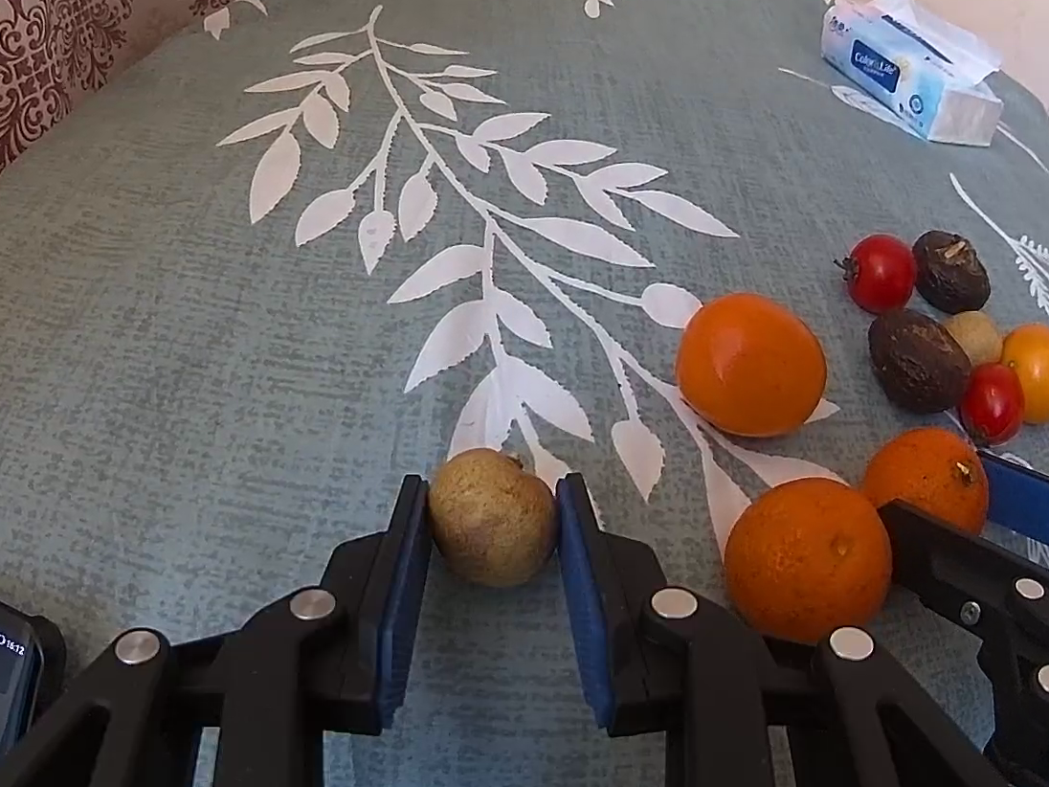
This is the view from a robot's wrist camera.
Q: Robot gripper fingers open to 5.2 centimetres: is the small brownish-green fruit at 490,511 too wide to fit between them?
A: no
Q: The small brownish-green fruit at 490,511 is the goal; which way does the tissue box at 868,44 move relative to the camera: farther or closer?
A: closer
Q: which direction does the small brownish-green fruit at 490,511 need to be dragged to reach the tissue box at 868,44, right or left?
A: right
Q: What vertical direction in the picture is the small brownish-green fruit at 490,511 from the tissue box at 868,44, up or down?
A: down
